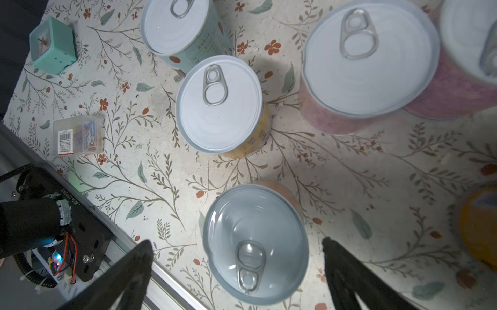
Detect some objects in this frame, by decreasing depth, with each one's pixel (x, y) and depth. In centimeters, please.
turquoise plastic box: [52, 47]; 26.6 cm
clear plastic box: [80, 135]; 23.3 cm
tin can: [183, 34]; 15.5 cm
tin can: [221, 110]; 13.8 cm
tin can: [255, 244]; 12.0 cm
tin can: [365, 60]; 11.1 cm

